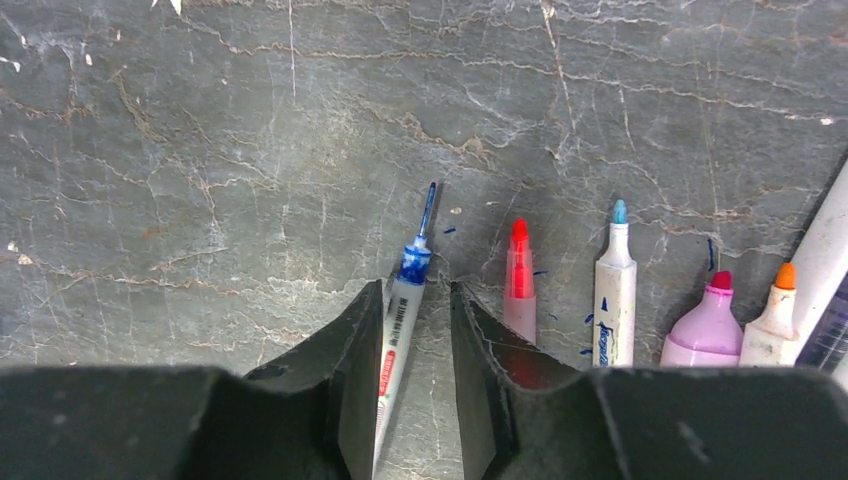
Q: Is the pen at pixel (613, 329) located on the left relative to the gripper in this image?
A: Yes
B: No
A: B
